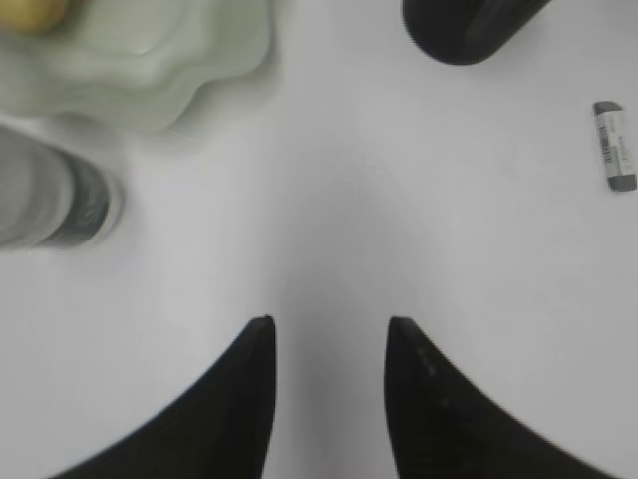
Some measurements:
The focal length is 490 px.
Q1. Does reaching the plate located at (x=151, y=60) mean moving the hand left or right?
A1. left

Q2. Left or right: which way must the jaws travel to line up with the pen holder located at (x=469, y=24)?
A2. right

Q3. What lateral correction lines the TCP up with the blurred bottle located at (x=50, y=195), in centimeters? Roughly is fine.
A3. 12 cm to the left

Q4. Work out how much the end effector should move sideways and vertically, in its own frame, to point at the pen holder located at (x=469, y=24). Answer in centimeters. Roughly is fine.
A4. 8 cm to the right and 8 cm up

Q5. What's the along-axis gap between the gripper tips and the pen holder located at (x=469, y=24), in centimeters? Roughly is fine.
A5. 21 cm

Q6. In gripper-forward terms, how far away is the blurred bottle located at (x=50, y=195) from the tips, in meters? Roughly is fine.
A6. 0.10 m

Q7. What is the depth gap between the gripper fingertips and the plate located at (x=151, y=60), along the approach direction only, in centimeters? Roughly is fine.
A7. 22 cm

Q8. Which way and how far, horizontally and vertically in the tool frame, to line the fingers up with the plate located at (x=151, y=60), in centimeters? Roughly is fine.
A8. 11 cm to the left and 6 cm up

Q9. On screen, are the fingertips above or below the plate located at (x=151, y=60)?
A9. below

